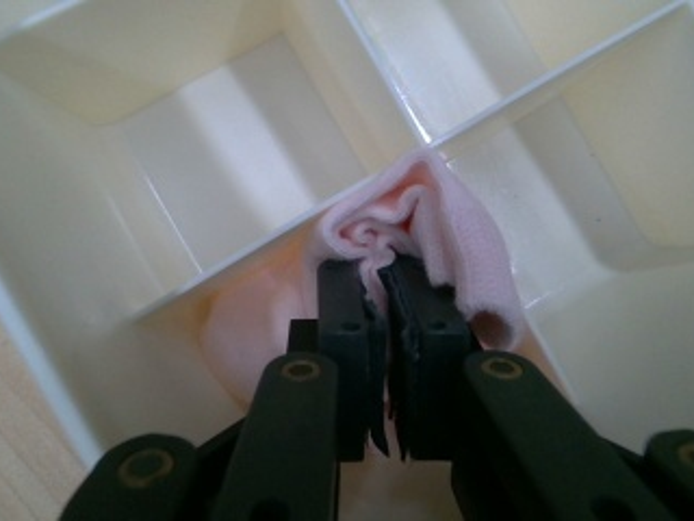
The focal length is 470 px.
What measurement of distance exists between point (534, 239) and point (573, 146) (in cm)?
3.1

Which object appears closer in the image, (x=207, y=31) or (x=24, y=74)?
(x=24, y=74)

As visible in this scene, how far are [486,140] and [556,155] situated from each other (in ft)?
0.07

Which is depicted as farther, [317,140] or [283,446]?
[317,140]

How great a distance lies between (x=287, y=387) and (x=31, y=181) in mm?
58

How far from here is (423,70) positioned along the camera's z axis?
14.0 centimetres

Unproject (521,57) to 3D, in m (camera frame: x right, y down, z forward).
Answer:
(0.052, -0.061, 0.143)

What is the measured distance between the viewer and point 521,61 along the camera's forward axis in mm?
143

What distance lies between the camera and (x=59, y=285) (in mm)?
69

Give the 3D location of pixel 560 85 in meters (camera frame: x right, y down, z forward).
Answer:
(0.051, -0.042, 0.115)

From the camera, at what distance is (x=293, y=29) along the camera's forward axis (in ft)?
0.41

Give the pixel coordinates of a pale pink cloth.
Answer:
[452, 244]

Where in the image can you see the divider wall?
[230,261]

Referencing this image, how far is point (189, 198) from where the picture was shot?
0.13m

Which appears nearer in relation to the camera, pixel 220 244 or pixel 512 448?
pixel 512 448

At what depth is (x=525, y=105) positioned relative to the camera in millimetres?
115

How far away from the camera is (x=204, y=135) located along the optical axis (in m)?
0.13

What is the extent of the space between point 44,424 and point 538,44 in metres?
0.18

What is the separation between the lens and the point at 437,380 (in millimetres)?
75
